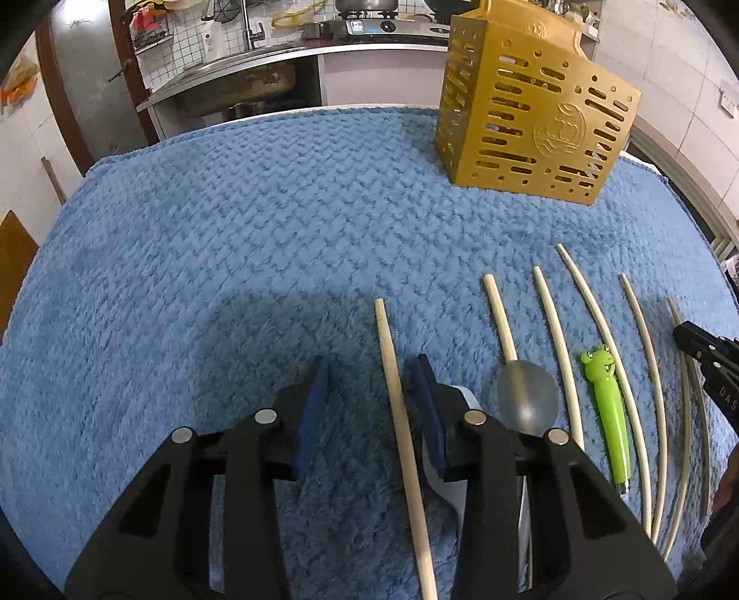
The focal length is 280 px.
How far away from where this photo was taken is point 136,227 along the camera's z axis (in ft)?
0.593

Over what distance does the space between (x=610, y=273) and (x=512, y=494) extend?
19.6cm

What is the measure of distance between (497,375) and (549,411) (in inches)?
1.29

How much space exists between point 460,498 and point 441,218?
161 millimetres

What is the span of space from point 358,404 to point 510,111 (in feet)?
0.643

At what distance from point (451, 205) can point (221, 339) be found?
169 millimetres

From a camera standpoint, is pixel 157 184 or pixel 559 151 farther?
pixel 157 184

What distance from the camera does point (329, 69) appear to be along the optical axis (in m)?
0.723

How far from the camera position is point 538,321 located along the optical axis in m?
0.137

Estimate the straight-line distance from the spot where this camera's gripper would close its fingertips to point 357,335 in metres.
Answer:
0.017

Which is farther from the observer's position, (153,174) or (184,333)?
(153,174)

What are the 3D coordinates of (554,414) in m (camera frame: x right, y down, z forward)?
(0.086, 0.056, 0.104)

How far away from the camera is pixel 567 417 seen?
10.7 cm

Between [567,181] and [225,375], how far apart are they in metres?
0.281

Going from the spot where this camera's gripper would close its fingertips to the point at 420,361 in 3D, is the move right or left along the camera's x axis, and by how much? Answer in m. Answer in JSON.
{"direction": "right", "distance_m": 0.022}

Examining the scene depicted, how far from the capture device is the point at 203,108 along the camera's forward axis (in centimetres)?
71.2

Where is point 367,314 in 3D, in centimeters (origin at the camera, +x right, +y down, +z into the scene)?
(-0.1, 1.0, 14.0)

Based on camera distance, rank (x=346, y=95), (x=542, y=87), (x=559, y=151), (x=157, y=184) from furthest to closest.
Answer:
(x=346, y=95) → (x=157, y=184) → (x=559, y=151) → (x=542, y=87)

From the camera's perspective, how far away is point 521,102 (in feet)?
0.444

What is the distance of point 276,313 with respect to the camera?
14.0cm

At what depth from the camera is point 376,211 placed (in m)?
0.180

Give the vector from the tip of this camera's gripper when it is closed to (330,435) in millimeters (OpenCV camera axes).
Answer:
(-16, 24, -22)

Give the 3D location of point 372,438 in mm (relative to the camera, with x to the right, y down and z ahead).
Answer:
(1, 60, 108)

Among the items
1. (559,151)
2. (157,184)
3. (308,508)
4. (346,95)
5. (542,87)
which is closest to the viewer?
(308,508)

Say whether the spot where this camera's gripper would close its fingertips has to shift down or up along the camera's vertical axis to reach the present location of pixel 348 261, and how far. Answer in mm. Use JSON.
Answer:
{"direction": "up", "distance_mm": 53}

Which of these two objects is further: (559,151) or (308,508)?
(559,151)

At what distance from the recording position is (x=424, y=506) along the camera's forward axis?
0.091 m
